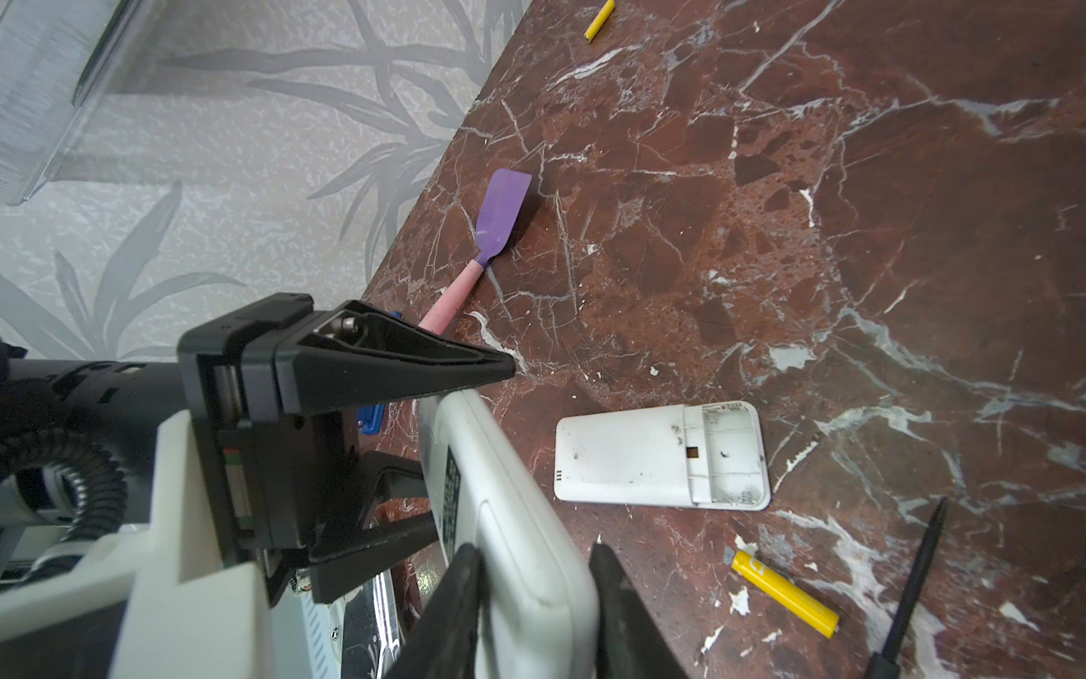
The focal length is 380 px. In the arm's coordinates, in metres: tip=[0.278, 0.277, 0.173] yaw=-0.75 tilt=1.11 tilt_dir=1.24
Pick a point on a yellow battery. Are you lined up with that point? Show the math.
Yellow battery: pixel (752, 569)
Spot straight below the gripper: (713, 559)
Error right in the image ≈ 0.020 m
Error up in the image ≈ -0.004 m
Image right, in the arm's axes = (cos(yaw), sin(yaw)) = (cos(-0.75), sin(-0.75)) = (0.732, -0.682)
Image up, in the arm's axes = (-sin(yaw), cos(yaw)) = (0.682, 0.732)
Move = error right × image right + error up × image up = 0.020 × (0.732, -0.682) + (-0.004) × (0.682, 0.732) = (0.012, -0.017) m
Target = tip + move = (0.278, 0.277) + (0.012, -0.017) = (0.290, 0.260) m
Length of the move = √(0.012² + (-0.017)²) = 0.021 m
Lined up (within 0.02 m)? 0.021 ≥ 0.02, so no
